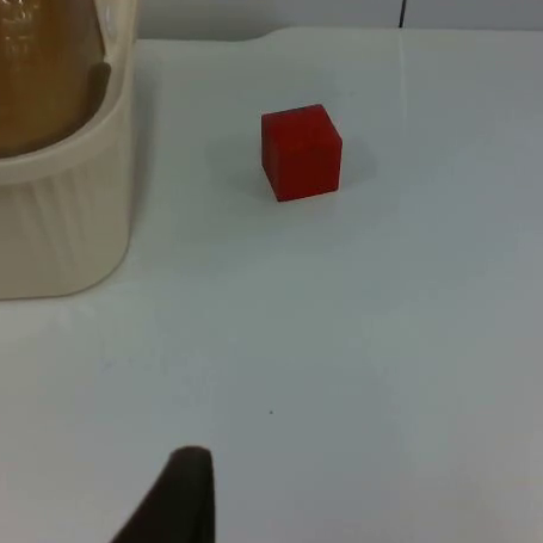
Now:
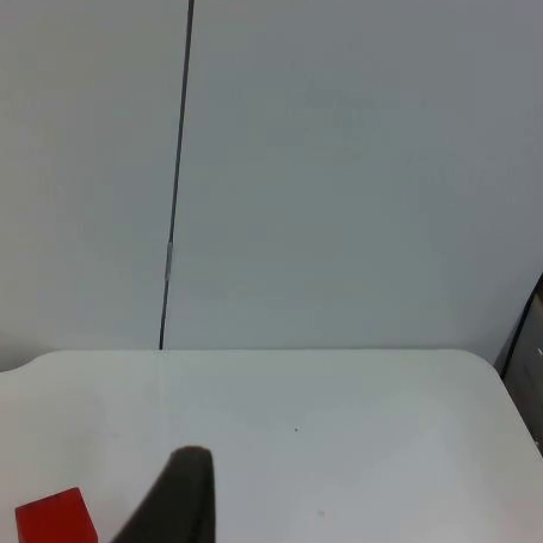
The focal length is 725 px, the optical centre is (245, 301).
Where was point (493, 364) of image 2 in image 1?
out of view
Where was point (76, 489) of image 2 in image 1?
[321, 106]
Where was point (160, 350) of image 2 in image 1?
[400, 28]
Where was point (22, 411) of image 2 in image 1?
[261, 72]
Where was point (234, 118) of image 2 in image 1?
out of view
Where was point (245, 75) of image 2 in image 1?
out of view
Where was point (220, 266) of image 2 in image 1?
out of view
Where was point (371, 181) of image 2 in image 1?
out of view
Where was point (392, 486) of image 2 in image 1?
out of view
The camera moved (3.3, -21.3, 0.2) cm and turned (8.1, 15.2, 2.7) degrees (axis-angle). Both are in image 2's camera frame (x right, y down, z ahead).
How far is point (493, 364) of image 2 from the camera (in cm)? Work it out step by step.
Same point in image 1: out of view, so can't triangulate
Depth ≈ 86.9 cm
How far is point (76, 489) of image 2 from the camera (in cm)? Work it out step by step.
Same point in image 1: (321, 106)
Lens distortion: small
With the camera's turn undone = (321, 106) rotated by (-8.1, -15.2, -2.7) degrees = (121, 213)
Shift in y = 213 - 489 = -276 px
Pixels from centre = 213 - 301 = -88 px
Depth = (focal length * move down - pixels from centre * move ahead) / shift = (725 * (-21.3) - (-88) * 0.2) / (-276) = (-15442.5 - (-17.6)) / (-276) = -15424.9 / (-276) = 55.9 cm
